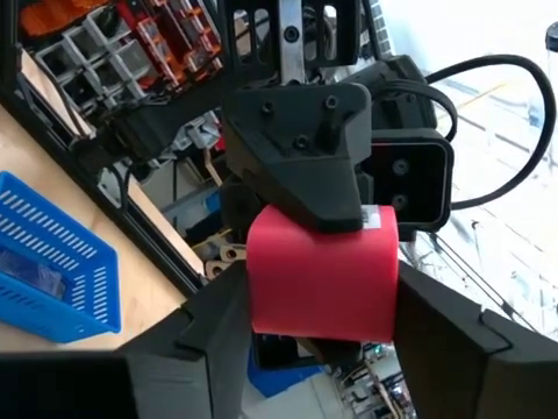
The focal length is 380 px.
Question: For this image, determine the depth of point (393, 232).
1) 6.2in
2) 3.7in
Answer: 2

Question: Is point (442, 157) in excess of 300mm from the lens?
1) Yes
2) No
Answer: 2

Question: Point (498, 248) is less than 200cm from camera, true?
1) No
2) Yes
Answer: 1

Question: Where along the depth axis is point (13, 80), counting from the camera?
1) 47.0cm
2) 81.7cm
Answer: 1

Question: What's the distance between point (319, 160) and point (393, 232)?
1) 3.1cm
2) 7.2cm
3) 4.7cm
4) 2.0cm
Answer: 1

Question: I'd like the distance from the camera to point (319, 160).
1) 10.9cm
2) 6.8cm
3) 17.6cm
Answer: 1

